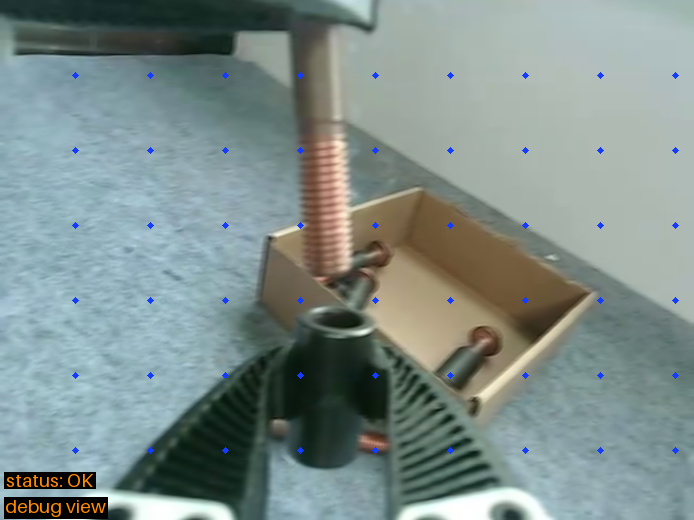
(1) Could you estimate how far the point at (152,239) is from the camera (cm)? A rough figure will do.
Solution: 34 centimetres.
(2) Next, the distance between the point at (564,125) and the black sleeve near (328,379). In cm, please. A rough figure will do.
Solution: 41 centimetres.
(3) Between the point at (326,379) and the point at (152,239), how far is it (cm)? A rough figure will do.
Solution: 27 centimetres.
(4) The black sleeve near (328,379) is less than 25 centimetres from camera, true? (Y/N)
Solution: Y.
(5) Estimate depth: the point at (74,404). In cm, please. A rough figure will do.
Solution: 23 centimetres.
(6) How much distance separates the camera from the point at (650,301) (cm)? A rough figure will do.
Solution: 43 centimetres.
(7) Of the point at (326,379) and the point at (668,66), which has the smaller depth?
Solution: The point at (326,379).
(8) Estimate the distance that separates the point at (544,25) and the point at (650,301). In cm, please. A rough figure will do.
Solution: 26 centimetres.
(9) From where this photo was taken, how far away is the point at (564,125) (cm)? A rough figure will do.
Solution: 44 centimetres.
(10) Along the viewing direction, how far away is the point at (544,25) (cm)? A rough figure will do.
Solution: 43 centimetres.
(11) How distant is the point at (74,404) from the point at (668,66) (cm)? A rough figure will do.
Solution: 45 centimetres.
